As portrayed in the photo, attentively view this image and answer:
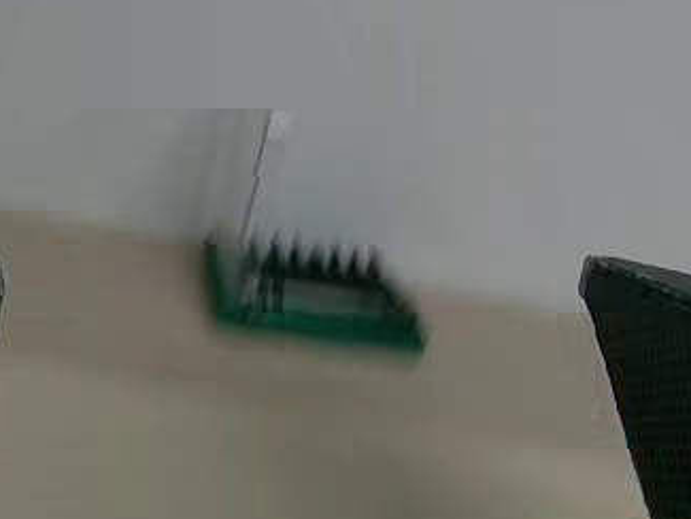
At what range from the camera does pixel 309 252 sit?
2.235ft

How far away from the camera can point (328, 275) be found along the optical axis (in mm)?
662

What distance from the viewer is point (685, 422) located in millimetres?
87

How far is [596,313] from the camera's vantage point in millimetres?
106
